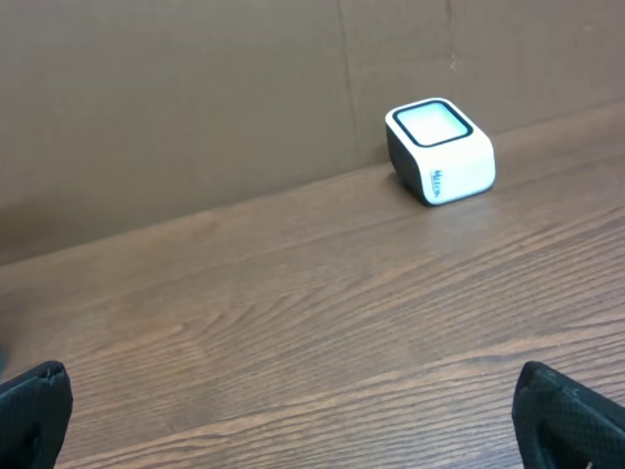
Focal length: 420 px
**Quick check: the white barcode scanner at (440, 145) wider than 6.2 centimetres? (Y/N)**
Y.

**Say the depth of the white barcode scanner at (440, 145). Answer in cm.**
47.7 centimetres.

